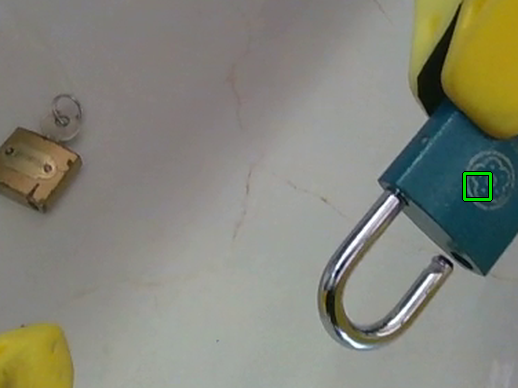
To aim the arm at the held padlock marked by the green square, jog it 3 cm right and 3 cm up.
